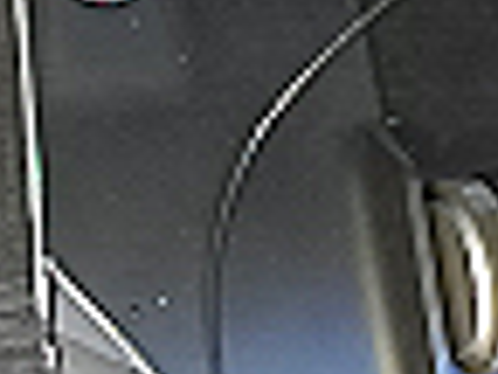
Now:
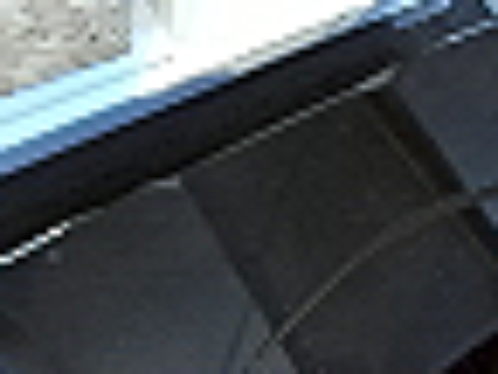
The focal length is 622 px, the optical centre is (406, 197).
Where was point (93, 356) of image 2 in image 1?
[221, 3]
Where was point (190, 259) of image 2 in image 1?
out of view
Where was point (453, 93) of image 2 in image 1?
out of view
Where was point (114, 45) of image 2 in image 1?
out of view
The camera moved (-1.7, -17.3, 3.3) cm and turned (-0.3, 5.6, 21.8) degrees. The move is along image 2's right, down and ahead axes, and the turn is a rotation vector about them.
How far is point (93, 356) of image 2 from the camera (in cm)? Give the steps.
In image 1: (221, 3)
Lens distortion: small
With the camera's turn undone = (221, 3) rotated by (0.3, -5.6, -21.8) degrees = (91, 89)
Disparity in y = 89 - 356 = -267 px
Pixels from centre = 89 - 197 = -108 px
Depth = (focal length * move down - pixels from centre * move ahead) / disparity = (622 * (-17.3) - (-108) * 3.3) / (-267) = (-10760.6 - (-356.4)) / (-267) = -10404.2 / (-267) = 39.0 cm
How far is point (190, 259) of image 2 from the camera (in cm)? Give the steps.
In image 1: out of view, so can't triangulate
Estimated depth ~ 42.8 cm
